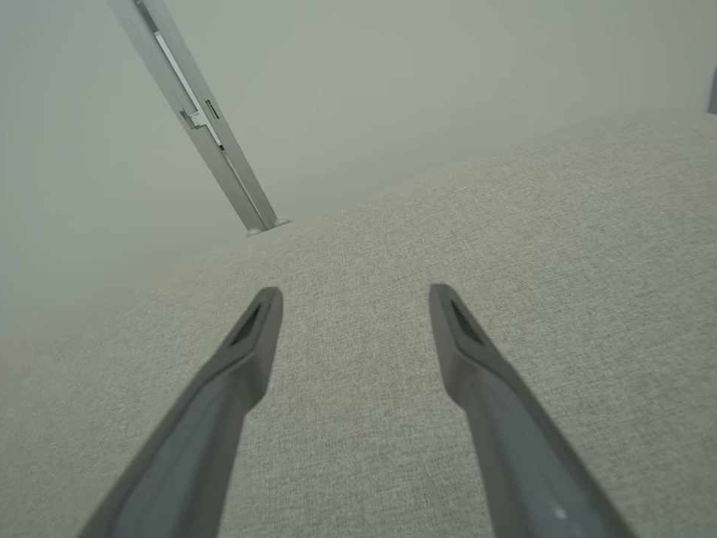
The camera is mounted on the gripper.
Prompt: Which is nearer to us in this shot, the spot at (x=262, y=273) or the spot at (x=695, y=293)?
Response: The spot at (x=695, y=293)

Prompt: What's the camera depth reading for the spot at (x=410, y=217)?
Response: 35.2 cm

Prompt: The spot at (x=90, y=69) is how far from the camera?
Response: 59.7 cm

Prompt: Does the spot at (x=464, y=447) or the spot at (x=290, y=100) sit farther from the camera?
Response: The spot at (x=290, y=100)

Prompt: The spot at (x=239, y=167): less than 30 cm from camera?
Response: No

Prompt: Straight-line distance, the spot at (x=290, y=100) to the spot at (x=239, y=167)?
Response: 16.6 cm

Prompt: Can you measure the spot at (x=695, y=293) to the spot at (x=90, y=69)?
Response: 83.4 cm

